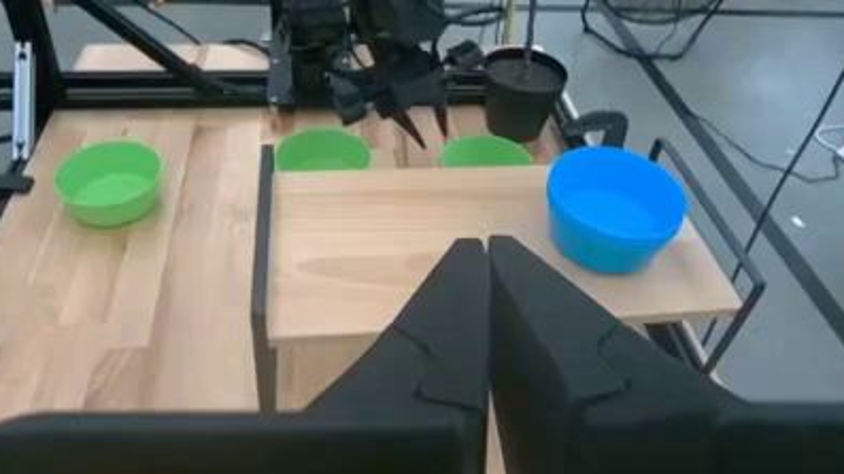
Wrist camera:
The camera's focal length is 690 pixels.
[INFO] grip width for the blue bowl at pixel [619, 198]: 11 centimeters.
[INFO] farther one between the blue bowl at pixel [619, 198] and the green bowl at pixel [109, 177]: The green bowl.
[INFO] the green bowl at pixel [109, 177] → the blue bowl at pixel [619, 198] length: 59 centimeters.
